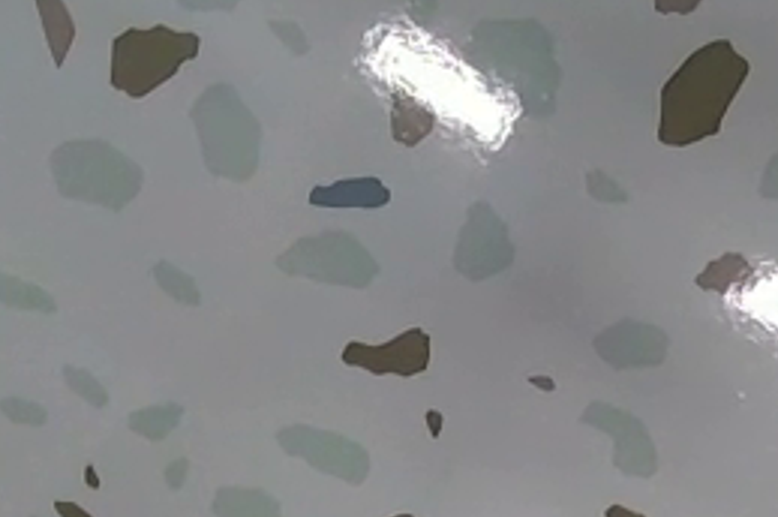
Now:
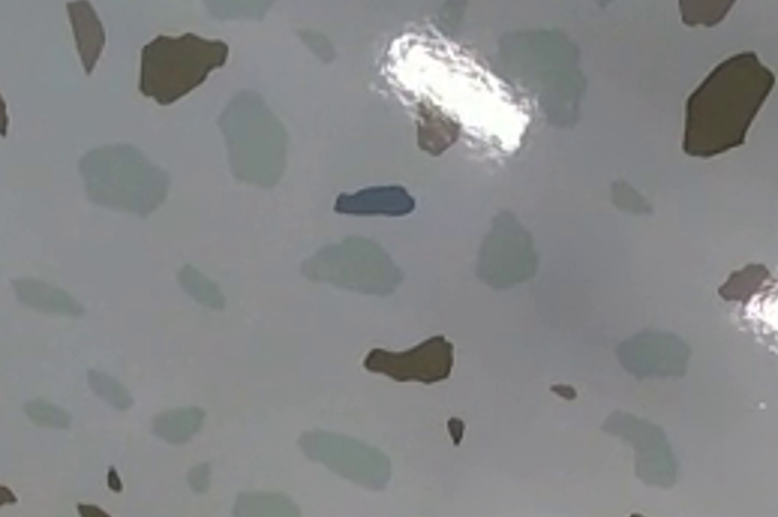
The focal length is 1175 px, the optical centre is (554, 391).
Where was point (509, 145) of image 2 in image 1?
[483, 136]
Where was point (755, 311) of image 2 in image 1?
[732, 299]
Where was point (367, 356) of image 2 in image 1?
[345, 349]
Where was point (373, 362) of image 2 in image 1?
[351, 355]
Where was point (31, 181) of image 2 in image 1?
[2, 176]
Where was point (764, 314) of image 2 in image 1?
[741, 302]
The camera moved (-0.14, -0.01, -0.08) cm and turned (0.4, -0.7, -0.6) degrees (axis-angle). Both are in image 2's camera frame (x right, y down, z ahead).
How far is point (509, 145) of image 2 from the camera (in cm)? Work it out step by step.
Match in image 1: (483, 136)
Lens distortion: small
Without the rotation = (483, 136) rotated by (-0.4, 0.7, 0.6) degrees = (500, 144)
Parallax in x = 500 - 509 = -9 px, too small to triangulate
Depth ≈ 22.0 cm
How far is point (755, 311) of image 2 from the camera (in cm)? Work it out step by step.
Match in image 1: (732, 299)
Lens distortion: small
Without the rotation = (732, 299) rotated by (-0.4, 0.7, 0.6) degrees = (748, 309)
Parallax in x = 748 - 755 = -7 px, too small to triangulate
Depth ≈ 22.4 cm
